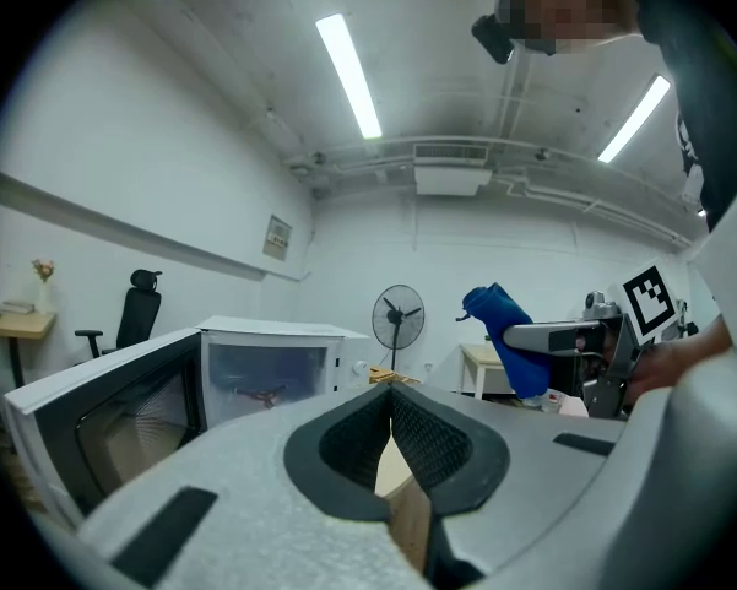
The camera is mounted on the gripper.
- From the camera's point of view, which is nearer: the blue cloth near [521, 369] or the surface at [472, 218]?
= blue cloth near [521, 369]
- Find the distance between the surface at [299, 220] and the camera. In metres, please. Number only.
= 2.86
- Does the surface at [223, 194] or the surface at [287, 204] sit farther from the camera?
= surface at [287, 204]
